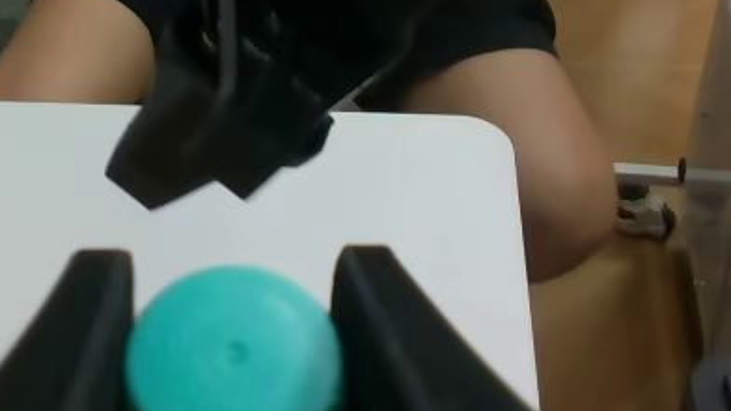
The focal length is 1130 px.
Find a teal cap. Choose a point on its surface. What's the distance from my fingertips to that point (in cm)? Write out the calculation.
Where the fingertips would meet: pixel (236, 329), depth ≈ 12.4 cm
Teal cap: pixel (234, 354), depth ≈ 10.5 cm
Ahead = object depth - fingertip depth = 10.5 - 12.4 = -1.9 cm
Right of the fingertips ≈ -0.1 cm
Down from the fingertips ≈ -0.2 cm
Straight-line distance = √(ahead² + right² + down²) = √((-1.9)² + (-0.1)² + (-0.2)²) = 1.9 cm
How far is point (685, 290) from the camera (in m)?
1.513
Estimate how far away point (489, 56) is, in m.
0.933
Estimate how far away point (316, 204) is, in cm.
58.6
